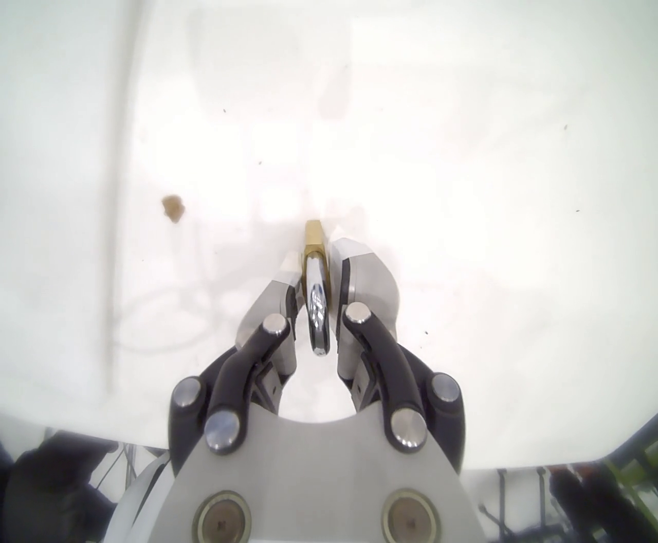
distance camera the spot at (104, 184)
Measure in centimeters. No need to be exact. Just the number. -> 12
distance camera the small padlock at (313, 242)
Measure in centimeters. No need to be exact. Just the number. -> 12
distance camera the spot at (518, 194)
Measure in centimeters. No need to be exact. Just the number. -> 13
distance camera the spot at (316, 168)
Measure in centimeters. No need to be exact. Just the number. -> 12
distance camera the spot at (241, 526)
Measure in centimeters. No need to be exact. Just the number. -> 4
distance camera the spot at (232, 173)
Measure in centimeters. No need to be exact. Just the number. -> 12
